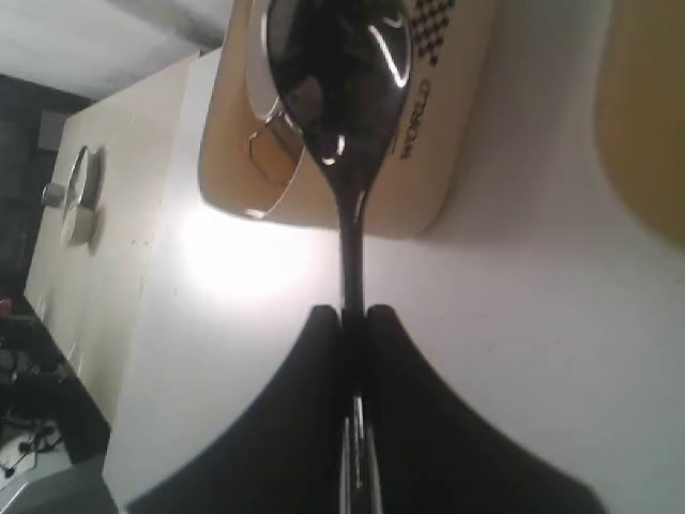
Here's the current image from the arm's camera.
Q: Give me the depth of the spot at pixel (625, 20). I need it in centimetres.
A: Around 21.0 centimetres.
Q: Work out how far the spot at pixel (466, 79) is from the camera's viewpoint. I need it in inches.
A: Around 15.2 inches.
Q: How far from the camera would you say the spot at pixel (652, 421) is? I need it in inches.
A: Around 10.9 inches.
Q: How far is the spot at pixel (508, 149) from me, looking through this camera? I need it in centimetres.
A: Around 37.6 centimetres.
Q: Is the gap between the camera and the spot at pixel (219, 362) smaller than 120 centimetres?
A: Yes.
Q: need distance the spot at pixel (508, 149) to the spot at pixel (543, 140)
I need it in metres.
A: Around 0.025 metres.
